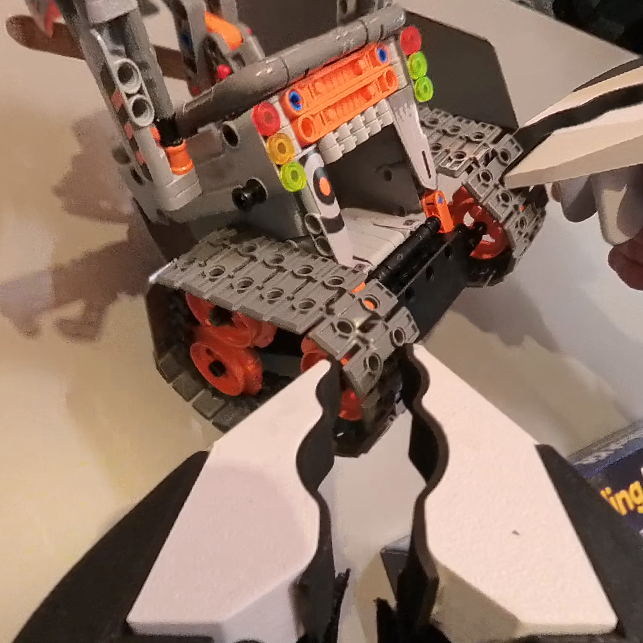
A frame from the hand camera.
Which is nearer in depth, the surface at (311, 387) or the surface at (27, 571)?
The surface at (311, 387).

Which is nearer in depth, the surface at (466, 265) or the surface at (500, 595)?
The surface at (500, 595).

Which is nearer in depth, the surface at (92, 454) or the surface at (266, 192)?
The surface at (266, 192).

